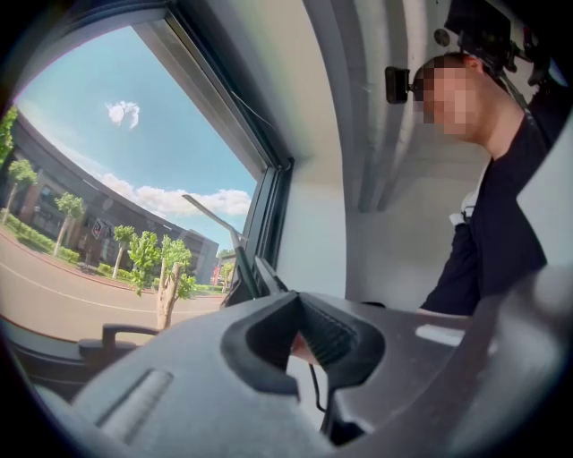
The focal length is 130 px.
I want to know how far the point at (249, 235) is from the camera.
Approximately 499 mm.
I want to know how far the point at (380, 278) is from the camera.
Approximately 1145 mm.
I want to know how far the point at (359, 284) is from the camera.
Approximately 1189 mm.
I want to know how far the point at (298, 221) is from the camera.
Approximately 528 mm.
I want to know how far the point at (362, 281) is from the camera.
Approximately 1191 mm.
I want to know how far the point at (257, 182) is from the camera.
Approximately 634 mm.
